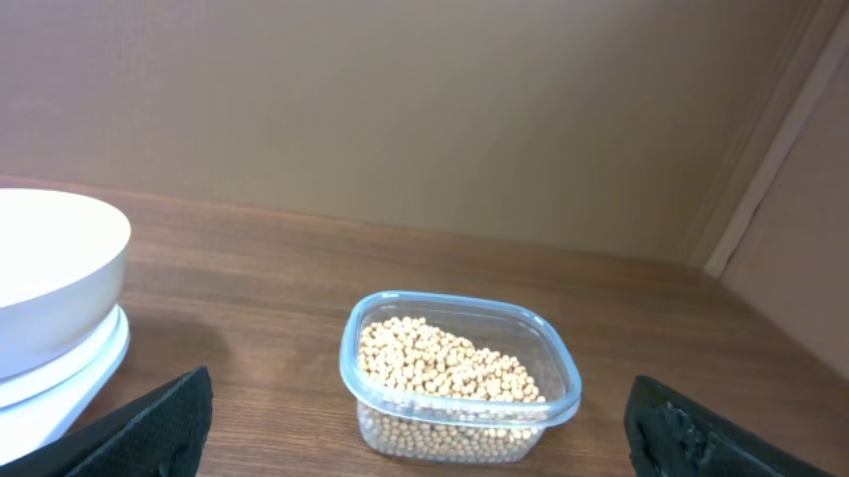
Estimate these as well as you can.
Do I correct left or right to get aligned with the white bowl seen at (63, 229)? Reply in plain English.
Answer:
To reach the white bowl seen at (63, 229), the hand has to go left.
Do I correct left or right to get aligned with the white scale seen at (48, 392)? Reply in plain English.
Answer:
To reach the white scale seen at (48, 392), the hand has to go left.
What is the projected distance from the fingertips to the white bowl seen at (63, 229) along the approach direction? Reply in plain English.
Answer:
Counting only the direction the gripper points, the white bowl seen at (63, 229) is ahead of the jaw tips by 22.5 cm.
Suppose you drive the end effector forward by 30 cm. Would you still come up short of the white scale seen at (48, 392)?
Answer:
no
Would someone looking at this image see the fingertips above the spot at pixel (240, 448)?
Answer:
Yes.
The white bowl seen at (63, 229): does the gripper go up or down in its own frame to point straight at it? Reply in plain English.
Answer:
In the gripper's own frame, pointing straight at the white bowl seen at (63, 229) requires the gripper to move down.
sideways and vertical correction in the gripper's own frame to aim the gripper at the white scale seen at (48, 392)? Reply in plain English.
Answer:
The alignment correction needed for the white scale seen at (48, 392) in the gripper frame is 22.7 cm left and 12.2 cm down.
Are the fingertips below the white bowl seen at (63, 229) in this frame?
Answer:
Yes.
